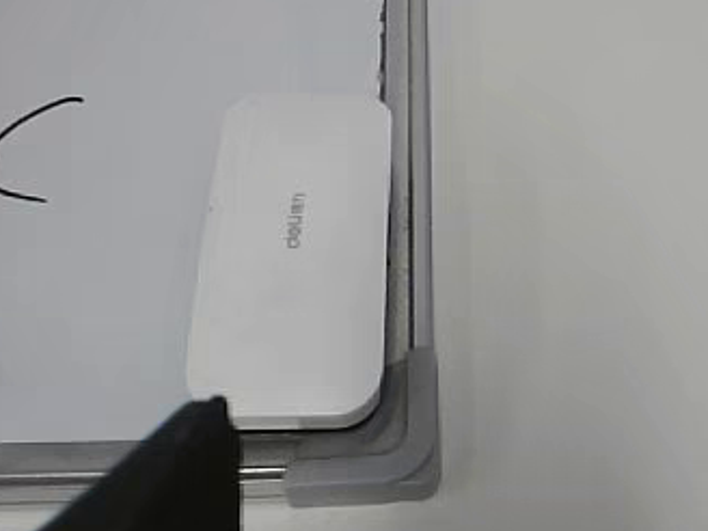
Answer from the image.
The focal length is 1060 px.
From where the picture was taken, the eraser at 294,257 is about 36 cm away.
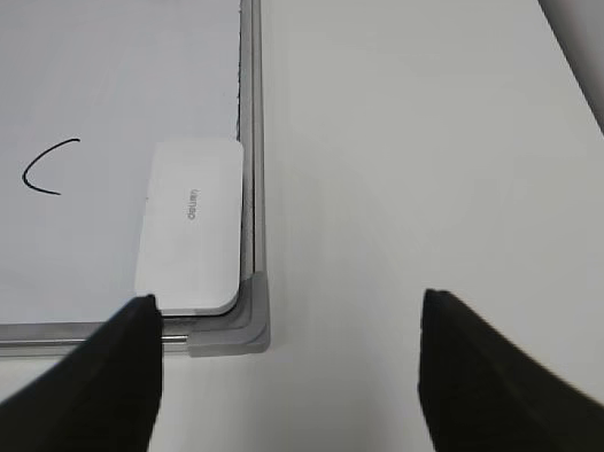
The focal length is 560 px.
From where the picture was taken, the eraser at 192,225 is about 35 cm away.
